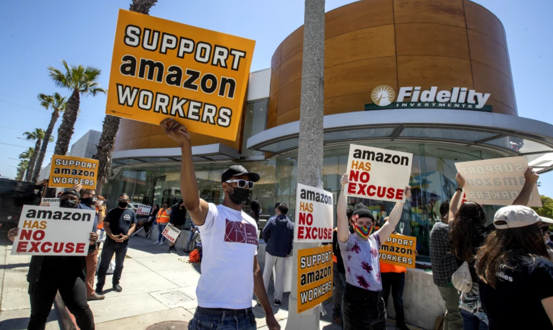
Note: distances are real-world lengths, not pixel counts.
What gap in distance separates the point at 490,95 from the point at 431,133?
106 inches

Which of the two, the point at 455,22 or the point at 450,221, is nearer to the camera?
the point at 450,221

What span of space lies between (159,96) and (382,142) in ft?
32.3

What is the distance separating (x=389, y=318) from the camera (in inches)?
219

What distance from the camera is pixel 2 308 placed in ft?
15.3

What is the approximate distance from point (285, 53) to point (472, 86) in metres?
7.84

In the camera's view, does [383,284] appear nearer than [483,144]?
Yes

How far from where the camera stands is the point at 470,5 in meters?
10.6

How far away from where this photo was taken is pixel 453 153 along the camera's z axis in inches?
420

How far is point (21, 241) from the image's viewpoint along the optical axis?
3492 millimetres

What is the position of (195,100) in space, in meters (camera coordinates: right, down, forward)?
(-0.74, -0.60, 2.54)

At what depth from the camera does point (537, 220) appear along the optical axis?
1945 mm

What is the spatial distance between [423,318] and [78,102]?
64.8ft

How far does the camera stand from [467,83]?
9.59m

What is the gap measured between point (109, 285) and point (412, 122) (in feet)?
30.0

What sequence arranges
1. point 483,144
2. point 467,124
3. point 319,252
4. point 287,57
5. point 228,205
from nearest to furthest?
point 228,205 → point 319,252 → point 467,124 → point 483,144 → point 287,57

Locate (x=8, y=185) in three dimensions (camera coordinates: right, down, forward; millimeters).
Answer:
(-9832, 763, 10133)

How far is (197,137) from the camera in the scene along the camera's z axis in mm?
17469

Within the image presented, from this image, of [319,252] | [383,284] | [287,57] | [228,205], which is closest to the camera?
[228,205]

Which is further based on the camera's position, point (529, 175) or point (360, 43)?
point (360, 43)

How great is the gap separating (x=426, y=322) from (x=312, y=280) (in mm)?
3368

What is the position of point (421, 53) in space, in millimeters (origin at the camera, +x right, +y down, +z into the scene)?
(5224, -4004, 9914)

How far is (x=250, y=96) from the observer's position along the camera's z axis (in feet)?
52.7
